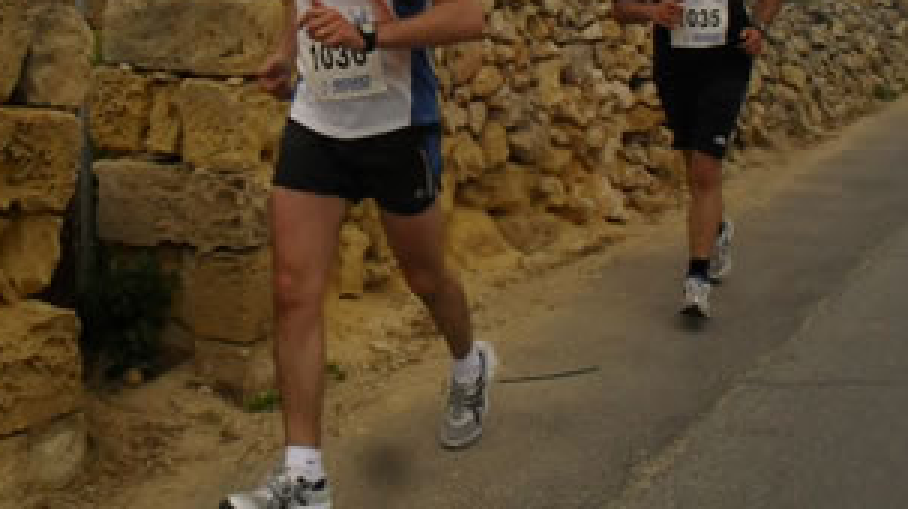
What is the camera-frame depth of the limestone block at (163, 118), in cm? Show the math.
Edge pixels: (163, 80), (162, 158)
True size across the line of sight: about 29.7 cm
Size in the image = sqrt((163 - 162)^2 + (158 - 80)^2) = 78 px
Focal length: about 1190 px
Depth = focal length * true size / size in the image = 1190 * 29.7 / 78 = 453.1 cm
